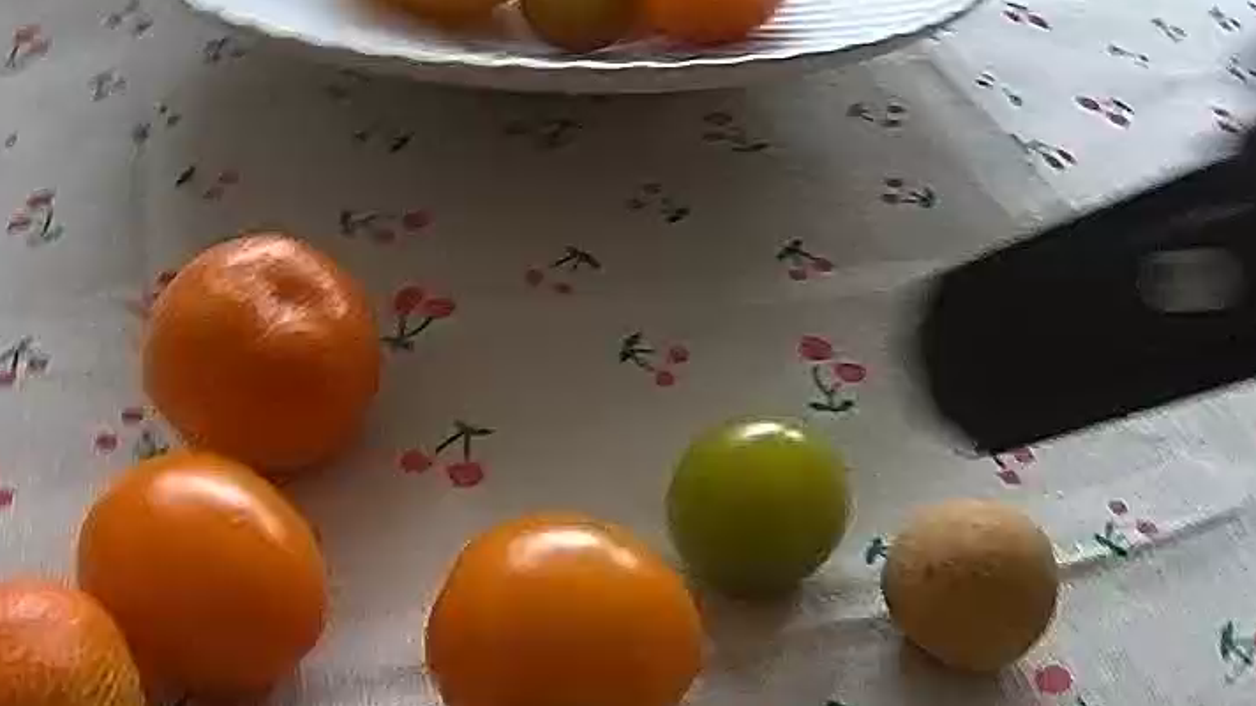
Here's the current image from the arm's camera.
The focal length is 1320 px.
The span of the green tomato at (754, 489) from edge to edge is 3 cm.
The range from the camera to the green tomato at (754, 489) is 19 cm.
